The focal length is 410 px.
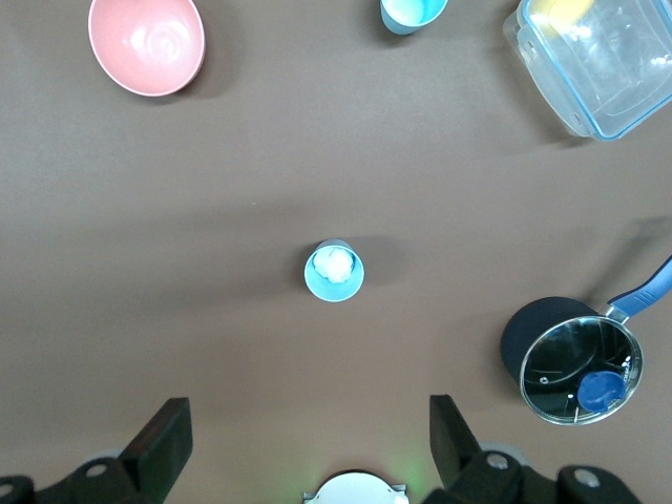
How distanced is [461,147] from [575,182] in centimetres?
17.5

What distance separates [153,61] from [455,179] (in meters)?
0.436

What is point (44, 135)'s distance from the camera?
56.2 cm

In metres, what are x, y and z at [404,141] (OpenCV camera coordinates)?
(0.092, -0.156, 0.563)

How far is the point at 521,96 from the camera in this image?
546 millimetres

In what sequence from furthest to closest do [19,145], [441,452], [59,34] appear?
1. [19,145]
2. [59,34]
3. [441,452]

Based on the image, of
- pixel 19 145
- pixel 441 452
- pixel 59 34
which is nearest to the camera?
pixel 441 452

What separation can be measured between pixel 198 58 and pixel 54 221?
327 millimetres

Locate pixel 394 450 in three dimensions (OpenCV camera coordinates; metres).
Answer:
(0.097, 0.343, 0.702)

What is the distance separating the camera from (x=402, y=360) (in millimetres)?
655

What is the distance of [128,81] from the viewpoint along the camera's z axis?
51.7 centimetres

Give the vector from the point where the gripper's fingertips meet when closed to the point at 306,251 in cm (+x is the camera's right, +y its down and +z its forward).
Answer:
(-3.8, -6.3, 44.4)

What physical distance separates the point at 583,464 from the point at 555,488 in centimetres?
78.3

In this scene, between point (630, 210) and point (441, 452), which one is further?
point (630, 210)

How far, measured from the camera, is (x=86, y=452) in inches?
27.71

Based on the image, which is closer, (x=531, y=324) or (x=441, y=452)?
(x=441, y=452)

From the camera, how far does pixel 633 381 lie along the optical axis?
57.0 cm

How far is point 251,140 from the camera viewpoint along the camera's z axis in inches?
22.18

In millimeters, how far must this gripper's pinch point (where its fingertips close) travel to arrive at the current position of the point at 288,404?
554

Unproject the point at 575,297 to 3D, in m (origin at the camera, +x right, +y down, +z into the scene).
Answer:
(0.367, 0.068, 0.624)

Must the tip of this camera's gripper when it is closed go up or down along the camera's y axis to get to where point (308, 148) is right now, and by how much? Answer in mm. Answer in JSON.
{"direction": "up", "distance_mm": 206}

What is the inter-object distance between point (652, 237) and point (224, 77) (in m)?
0.658

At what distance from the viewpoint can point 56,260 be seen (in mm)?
611

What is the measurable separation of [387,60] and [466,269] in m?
0.317

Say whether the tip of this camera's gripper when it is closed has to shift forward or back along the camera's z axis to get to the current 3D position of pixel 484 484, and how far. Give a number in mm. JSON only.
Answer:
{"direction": "back", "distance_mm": 69}

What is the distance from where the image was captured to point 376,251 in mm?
607

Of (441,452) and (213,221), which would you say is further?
(213,221)
